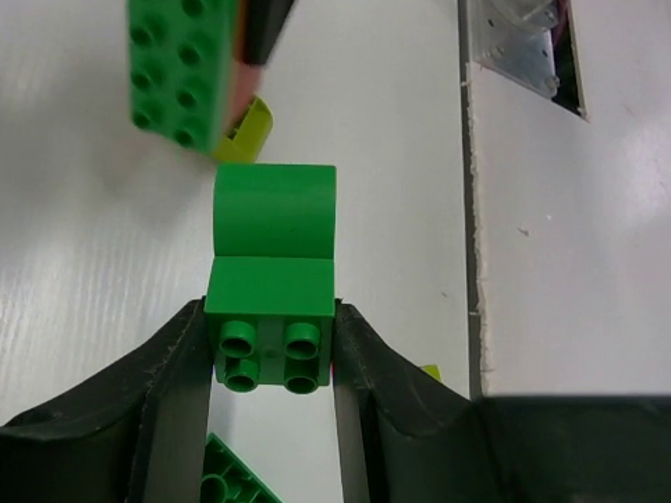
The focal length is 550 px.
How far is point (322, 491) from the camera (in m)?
0.249
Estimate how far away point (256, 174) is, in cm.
14.2
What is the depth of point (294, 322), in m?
0.131
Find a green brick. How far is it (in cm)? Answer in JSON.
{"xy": [269, 304], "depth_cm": 13.1}
